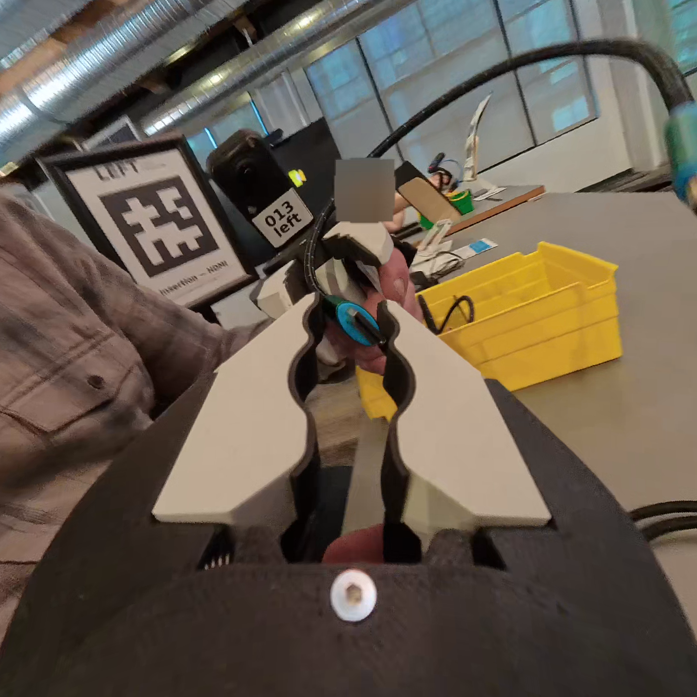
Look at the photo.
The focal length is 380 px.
In this image, the depth of the framed marker sign near 156,225 is roughly 67.5cm.
The yellow bin near 534,317 sits 38.2cm from the camera.
The segment joining the spot at pixel 12,320 and the spot at pixel 417,267 has a length of 130.1cm.
The depth at the grey table near 679,375 is 34.3cm.
Along the camera's viewing axis, the spot at pixel 229,186 is 25.7cm out.
In this image, the depth of the spot at pixel 291,41 is roughly 378.1cm.
